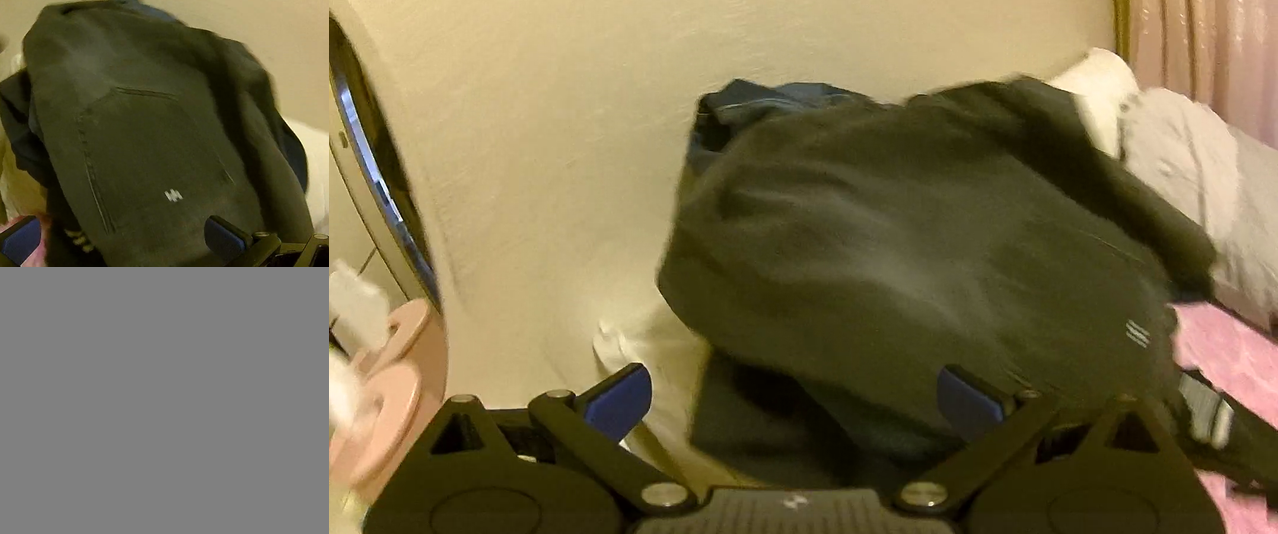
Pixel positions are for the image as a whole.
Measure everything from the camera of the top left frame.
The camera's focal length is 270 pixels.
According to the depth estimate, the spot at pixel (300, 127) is 28.4 inches from the camera.
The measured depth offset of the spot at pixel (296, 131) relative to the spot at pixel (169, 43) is 13.0 inches.
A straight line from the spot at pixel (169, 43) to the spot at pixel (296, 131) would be 20.1 inches long.
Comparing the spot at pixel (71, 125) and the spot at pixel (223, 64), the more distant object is the spot at pixel (223, 64).
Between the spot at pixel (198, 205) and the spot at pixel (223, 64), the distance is 7.3 inches.
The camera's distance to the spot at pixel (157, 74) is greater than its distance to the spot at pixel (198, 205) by 1.9 inches.
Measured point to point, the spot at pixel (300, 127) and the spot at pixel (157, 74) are 21.9 inches apart.
